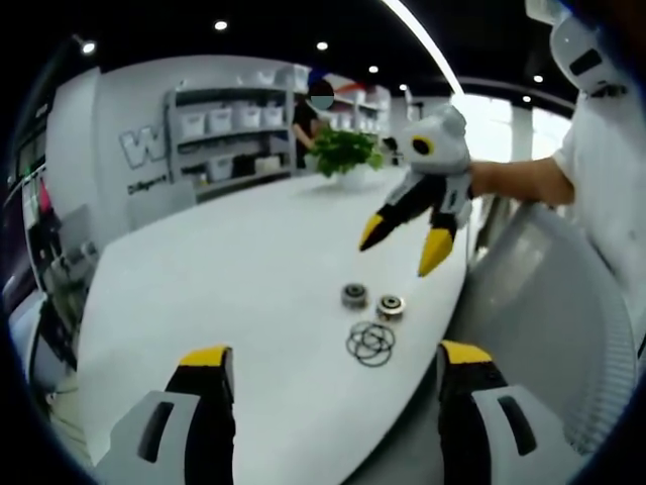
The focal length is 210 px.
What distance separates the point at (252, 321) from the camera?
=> 0.291 m
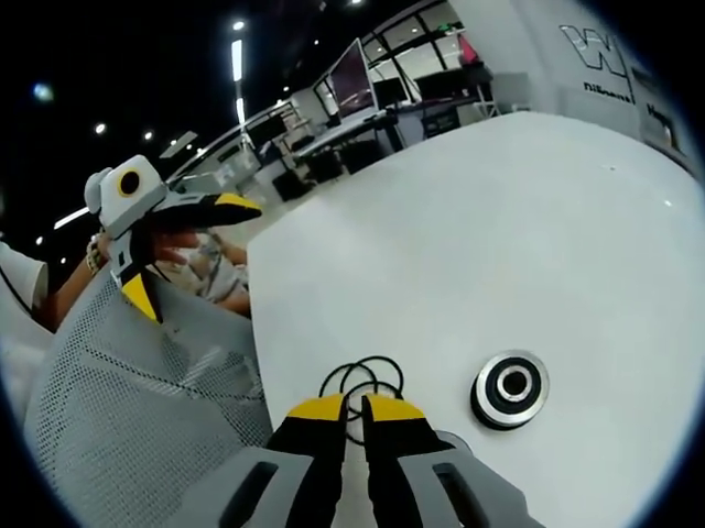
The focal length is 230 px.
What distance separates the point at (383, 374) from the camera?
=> 0.145 m
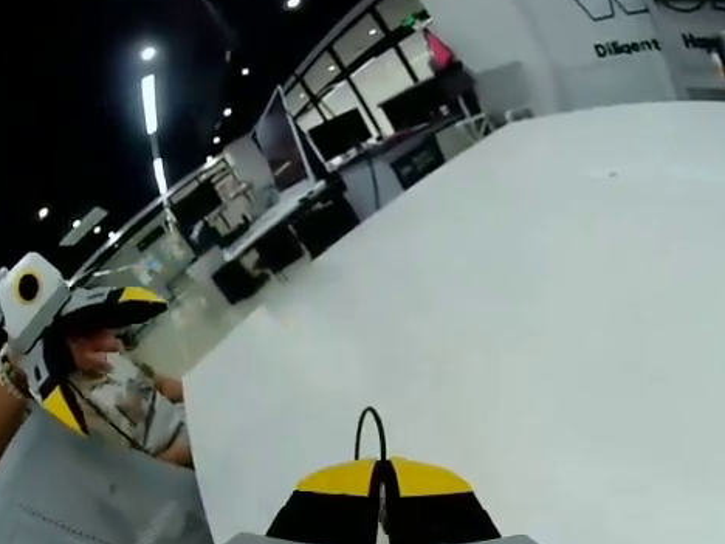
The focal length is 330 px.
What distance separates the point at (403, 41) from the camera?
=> 2.932 m
